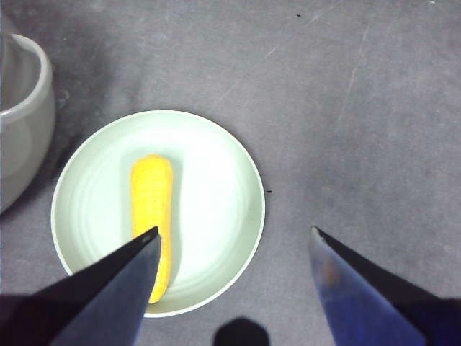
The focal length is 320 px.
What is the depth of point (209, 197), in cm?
34.5
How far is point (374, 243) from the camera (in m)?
0.36
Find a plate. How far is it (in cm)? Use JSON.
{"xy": [230, 195], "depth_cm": 34.7}
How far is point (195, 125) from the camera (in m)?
0.35
